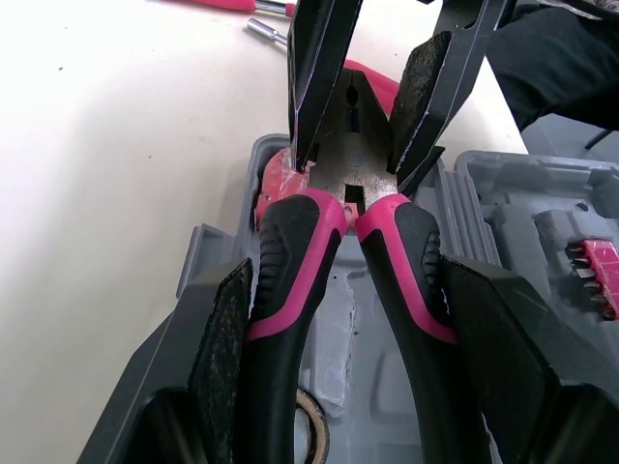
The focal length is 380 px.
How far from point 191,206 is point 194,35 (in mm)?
186

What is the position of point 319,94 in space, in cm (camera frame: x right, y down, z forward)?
(0.2, -3.8, 10.5)

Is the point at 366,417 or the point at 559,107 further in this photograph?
the point at 559,107

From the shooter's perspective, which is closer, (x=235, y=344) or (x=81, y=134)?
(x=235, y=344)

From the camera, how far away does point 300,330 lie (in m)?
0.077

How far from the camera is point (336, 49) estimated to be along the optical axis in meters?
0.102

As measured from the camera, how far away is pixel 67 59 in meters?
0.291

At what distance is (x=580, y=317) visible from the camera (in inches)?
7.35

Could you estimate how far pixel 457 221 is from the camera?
0.208 m

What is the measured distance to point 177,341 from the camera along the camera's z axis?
0.062 meters

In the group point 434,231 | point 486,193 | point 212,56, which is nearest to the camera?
point 434,231

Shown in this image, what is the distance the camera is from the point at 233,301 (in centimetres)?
8.2

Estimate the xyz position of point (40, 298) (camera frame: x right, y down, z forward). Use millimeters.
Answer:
(-133, 32, 184)

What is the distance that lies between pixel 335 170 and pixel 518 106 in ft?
2.547

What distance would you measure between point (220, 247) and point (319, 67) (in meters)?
0.107

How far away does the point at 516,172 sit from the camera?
23.7cm

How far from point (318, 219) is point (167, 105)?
0.223 meters

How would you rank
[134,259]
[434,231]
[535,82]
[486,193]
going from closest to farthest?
[434,231]
[134,259]
[486,193]
[535,82]

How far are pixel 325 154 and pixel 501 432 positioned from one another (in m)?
0.079

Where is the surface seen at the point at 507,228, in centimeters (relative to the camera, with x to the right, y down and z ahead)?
(10.8, -0.2, 21.1)

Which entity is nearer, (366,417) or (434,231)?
(434,231)

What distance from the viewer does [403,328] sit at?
8.3 centimetres

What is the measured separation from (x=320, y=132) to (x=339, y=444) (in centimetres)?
12.0
